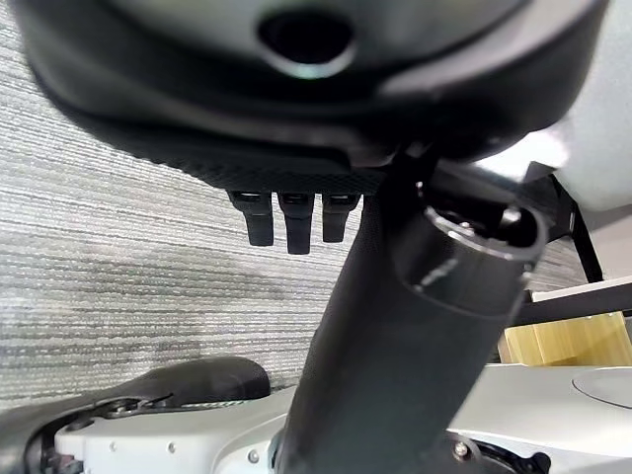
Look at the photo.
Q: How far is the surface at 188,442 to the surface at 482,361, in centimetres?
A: about 13.0 cm
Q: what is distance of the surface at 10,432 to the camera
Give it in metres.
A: about 0.140 m
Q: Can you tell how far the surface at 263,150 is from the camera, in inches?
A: about 2.2 in
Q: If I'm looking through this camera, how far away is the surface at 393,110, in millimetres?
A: about 49 mm
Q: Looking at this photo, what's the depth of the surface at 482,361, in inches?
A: about 2.3 in
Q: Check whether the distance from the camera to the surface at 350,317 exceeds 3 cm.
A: yes
